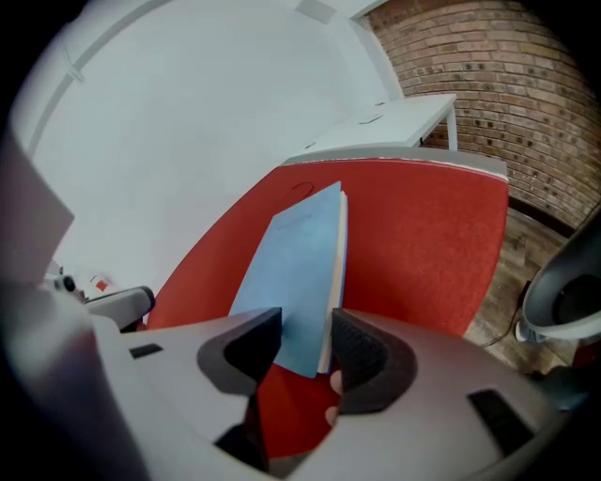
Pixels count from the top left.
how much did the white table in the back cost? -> can't tell from the photo
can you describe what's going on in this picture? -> a gripper is reaching toward a light blue book or notebook on a red surface. behind it there's a white table, a plain white wall and a brick wall, with a bit of wood-look floor on the right. a few fingertips also peek out near the gripper's jaws.
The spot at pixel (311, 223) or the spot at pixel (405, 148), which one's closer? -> The spot at pixel (311, 223)
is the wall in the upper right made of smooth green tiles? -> no, it's brick
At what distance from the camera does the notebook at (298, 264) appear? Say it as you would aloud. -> Fourteen centimetres
